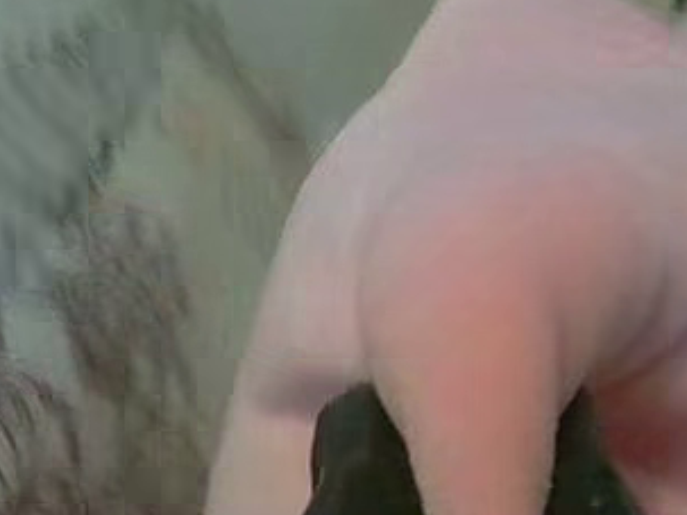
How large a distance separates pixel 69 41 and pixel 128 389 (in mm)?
280

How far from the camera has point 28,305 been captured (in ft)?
0.937

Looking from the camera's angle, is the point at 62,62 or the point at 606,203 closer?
the point at 606,203

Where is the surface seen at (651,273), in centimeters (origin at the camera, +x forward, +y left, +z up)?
(9.2, -3.1, -0.2)

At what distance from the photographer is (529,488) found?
0.064 metres

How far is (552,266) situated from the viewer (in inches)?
3.09

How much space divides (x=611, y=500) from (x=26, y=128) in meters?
0.357

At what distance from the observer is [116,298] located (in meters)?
0.350

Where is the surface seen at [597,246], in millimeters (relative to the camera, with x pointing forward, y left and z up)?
(85, -23, 1)

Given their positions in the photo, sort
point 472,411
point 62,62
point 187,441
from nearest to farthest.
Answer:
point 472,411 < point 187,441 < point 62,62

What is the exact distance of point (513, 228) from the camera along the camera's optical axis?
80 mm

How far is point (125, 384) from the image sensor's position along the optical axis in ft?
1.013

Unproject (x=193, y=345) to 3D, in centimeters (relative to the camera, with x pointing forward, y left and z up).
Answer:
(39.1, 6.2, -3.8)

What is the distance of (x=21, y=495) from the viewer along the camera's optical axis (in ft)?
0.725

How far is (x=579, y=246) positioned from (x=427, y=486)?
0.029 meters

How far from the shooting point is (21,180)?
0.345m

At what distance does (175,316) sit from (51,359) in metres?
0.118

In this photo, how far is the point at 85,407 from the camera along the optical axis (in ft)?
0.902

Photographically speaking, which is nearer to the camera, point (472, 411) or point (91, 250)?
point (472, 411)

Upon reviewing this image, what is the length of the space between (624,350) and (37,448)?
0.188 metres

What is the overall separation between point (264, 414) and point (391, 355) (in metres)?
0.033

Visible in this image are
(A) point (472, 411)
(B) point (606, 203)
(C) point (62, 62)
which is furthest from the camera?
(C) point (62, 62)
